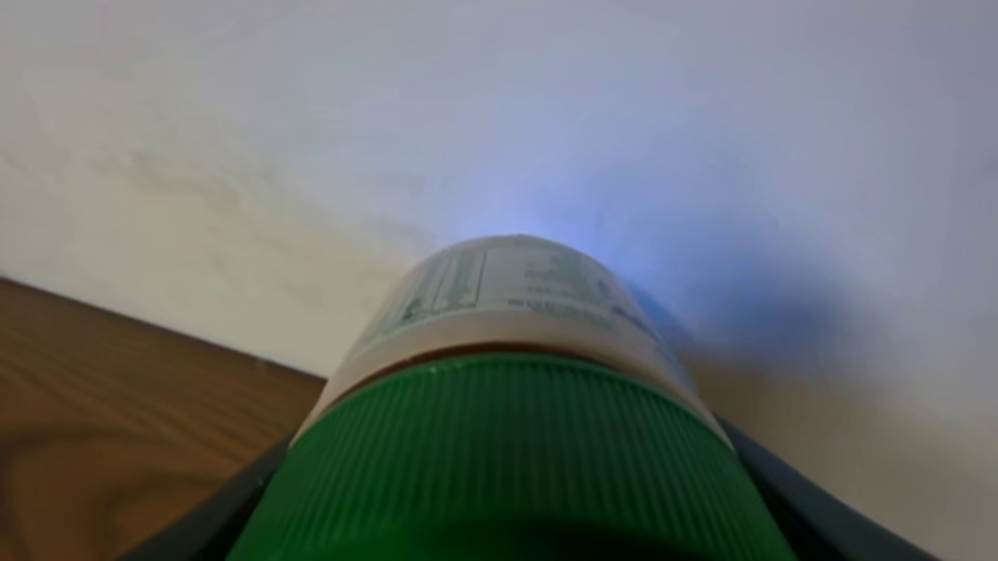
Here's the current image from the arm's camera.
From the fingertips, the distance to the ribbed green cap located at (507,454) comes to 4.2 centimetres.
